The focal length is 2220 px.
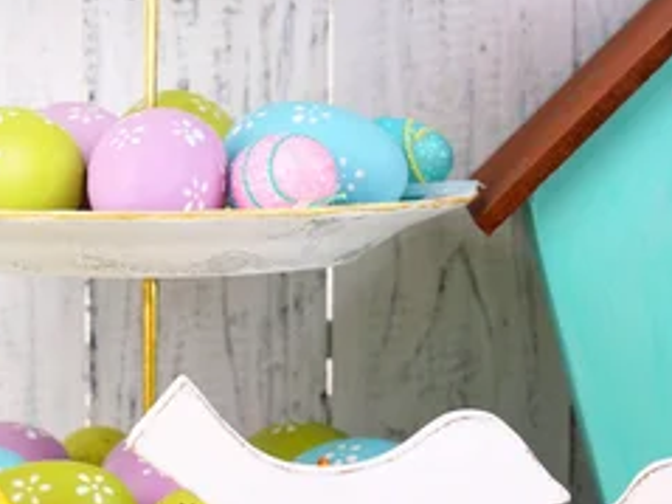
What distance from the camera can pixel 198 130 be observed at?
108cm

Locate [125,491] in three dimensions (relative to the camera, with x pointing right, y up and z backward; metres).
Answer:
(-0.11, -0.12, -1.14)

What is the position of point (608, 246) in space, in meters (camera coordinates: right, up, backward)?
(0.15, 0.00, -1.18)

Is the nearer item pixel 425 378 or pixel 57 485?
pixel 57 485

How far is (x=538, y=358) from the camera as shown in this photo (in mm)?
1362

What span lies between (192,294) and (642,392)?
316 millimetres

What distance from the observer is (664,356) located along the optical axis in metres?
1.19

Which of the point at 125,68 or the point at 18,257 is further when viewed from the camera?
the point at 125,68

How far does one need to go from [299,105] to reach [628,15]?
0.96ft

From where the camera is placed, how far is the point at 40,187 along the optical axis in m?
1.07

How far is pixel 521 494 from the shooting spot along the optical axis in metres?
1.01

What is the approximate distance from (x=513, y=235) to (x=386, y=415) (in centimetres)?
14

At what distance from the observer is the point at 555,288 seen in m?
1.18

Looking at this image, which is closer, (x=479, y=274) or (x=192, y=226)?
(x=192, y=226)

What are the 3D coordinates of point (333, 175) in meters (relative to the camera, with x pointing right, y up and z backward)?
(0.00, 0.04, -1.08)

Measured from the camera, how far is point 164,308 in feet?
4.50

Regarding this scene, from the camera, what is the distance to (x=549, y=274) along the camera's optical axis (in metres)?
1.18

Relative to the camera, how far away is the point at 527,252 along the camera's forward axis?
136 centimetres

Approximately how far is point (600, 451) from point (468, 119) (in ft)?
0.82

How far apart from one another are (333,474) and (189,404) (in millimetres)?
73

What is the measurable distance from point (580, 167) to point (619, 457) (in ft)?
0.52
